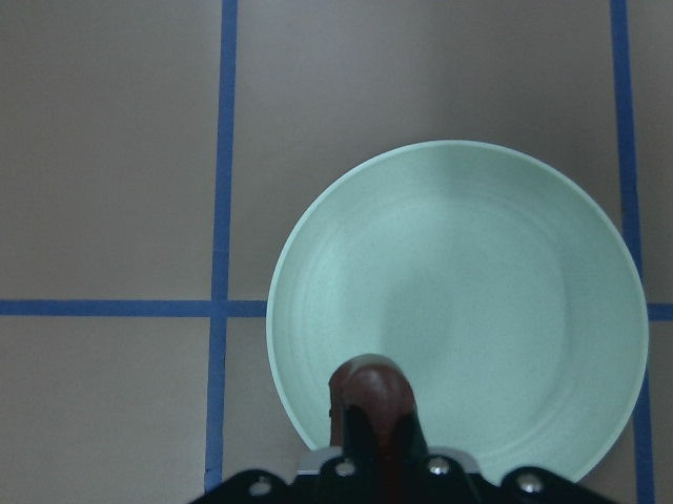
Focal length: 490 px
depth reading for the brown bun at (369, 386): 13.8 cm
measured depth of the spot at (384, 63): 29.8 cm
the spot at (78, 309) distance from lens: 29.1 cm
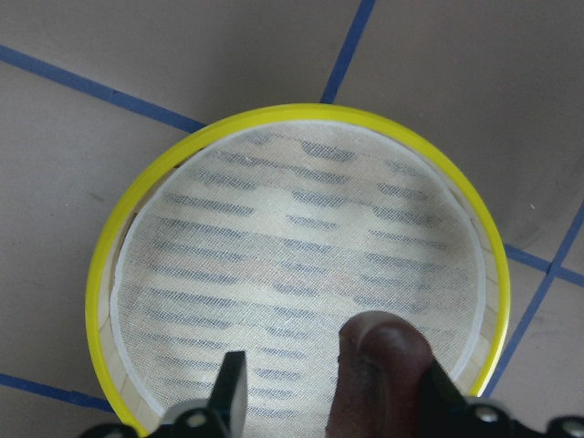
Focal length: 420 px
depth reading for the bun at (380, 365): 15.1 cm
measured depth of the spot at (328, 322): 25.7 cm
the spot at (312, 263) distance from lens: 24.8 cm
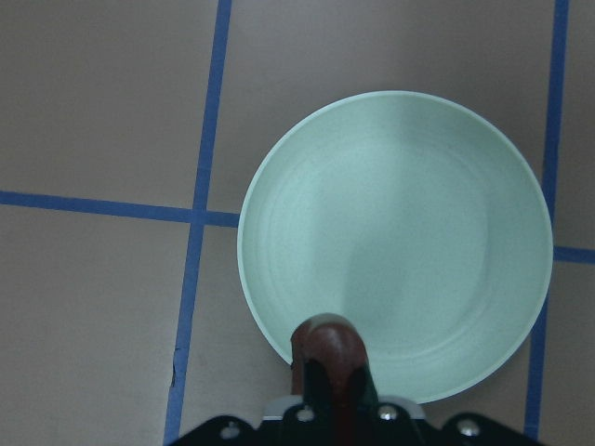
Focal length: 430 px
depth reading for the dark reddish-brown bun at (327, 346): 13.8 cm
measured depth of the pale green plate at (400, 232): 29.4 cm
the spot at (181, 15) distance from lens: 31.1 cm
